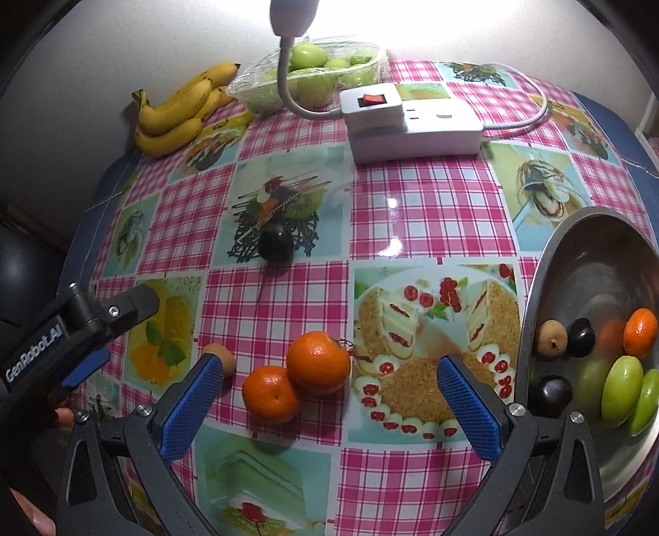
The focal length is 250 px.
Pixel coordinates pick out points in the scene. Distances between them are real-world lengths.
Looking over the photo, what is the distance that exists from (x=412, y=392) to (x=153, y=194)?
373 millimetres

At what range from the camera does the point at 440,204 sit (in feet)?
0.544

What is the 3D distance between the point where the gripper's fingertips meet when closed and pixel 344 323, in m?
0.032

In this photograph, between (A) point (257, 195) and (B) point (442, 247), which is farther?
(A) point (257, 195)

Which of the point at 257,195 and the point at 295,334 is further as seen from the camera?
the point at 257,195

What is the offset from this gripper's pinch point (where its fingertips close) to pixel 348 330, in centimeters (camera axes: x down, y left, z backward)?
(-0.7, -1.1, -2.7)

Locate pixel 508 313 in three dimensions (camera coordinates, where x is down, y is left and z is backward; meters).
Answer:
(0.019, -0.115, -0.131)

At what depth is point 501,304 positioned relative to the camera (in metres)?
0.134

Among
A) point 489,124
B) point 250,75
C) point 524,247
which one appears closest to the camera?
point 524,247

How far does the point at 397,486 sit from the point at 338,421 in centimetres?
6.0

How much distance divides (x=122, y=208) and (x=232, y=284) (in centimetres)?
30.6

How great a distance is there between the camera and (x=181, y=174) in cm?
26.3

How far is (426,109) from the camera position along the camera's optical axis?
161 millimetres

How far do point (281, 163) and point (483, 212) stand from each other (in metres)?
0.181

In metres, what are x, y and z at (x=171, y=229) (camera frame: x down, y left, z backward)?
(-0.060, 0.174, -0.236)

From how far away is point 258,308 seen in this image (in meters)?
0.177

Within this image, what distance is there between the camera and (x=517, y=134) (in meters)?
0.165

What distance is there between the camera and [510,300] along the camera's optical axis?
0.133 meters

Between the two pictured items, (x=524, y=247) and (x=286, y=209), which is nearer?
(x=524, y=247)

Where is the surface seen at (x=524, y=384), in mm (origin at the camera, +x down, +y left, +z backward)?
(51, -98, -90)

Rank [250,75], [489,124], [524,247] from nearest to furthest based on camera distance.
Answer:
1. [524,247]
2. [489,124]
3. [250,75]

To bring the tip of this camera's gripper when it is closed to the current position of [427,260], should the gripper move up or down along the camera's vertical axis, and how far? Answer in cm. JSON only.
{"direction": "up", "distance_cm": 5.1}

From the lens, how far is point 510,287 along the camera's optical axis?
135mm

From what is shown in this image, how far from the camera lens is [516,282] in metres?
0.135

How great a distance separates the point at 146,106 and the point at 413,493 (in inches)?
22.76

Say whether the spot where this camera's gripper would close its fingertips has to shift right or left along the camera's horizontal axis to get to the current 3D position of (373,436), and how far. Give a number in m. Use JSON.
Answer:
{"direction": "right", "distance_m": 0.026}

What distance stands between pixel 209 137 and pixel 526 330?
39.8cm
